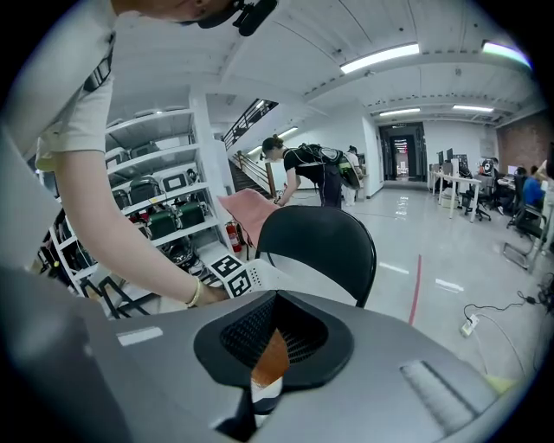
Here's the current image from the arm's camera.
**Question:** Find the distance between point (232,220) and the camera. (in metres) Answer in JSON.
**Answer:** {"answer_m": 1.91}

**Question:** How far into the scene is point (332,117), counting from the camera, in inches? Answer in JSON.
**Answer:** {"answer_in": 121}

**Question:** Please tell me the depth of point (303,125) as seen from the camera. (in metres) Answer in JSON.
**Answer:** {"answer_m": 3.84}

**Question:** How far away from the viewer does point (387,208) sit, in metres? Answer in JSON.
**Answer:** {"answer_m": 2.38}

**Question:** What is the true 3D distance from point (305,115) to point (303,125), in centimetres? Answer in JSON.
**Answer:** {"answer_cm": 38}

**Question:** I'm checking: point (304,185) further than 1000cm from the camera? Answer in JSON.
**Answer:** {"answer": false}

